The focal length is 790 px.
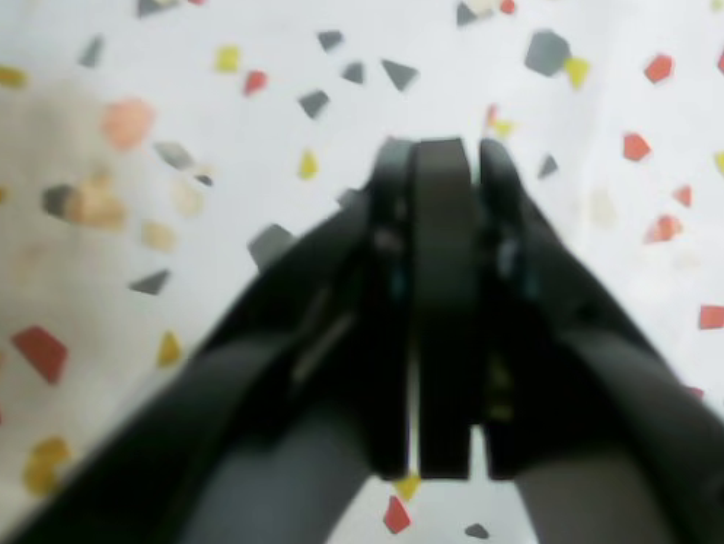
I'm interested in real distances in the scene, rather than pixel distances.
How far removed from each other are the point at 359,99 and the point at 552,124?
0.053m

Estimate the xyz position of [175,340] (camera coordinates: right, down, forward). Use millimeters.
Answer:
(-44, 16, 196)

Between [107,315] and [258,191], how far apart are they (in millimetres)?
47

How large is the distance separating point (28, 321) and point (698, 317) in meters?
0.169

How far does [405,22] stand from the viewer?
8.43 inches

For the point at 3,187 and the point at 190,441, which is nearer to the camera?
the point at 190,441

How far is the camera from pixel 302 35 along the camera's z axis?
0.694ft

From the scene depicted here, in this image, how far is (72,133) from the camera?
20.3 centimetres

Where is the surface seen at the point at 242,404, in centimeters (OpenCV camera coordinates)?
(-1.1, 1.2, 7.3)

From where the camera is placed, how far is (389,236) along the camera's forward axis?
0.097 metres

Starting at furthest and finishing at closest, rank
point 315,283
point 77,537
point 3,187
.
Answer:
point 3,187
point 315,283
point 77,537

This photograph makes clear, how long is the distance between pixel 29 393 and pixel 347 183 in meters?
0.090

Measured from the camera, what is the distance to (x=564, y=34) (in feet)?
0.711

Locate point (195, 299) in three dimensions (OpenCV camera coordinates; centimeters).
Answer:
(-4.0, 0.7, 19.8)

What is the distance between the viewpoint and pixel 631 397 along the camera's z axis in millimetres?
71

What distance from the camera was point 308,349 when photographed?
0.082 m

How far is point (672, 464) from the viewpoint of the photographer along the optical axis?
0.063 metres

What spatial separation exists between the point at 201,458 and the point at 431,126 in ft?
0.511

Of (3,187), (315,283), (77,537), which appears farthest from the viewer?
(3,187)

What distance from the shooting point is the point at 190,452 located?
2.67 inches

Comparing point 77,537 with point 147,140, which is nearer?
point 77,537

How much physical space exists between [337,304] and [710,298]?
6.06 inches
